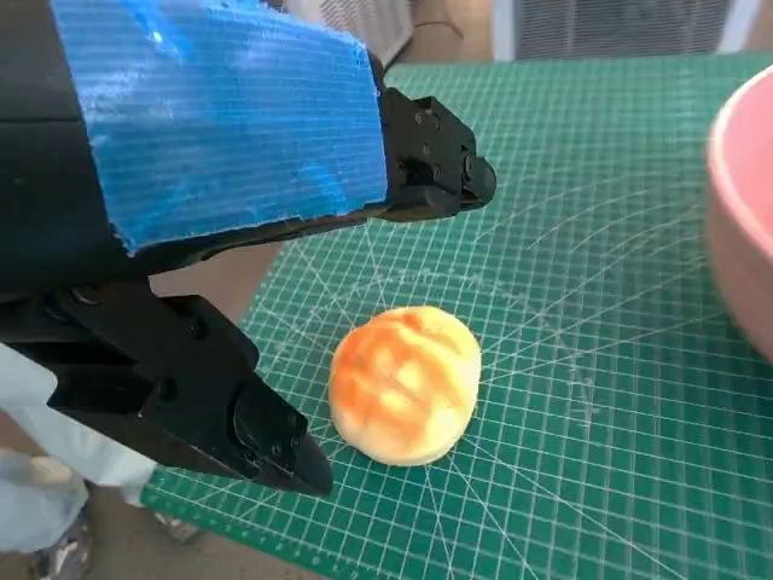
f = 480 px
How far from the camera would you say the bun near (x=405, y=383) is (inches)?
8.1 inches.
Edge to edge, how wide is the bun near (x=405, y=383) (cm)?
7.0 centimetres.
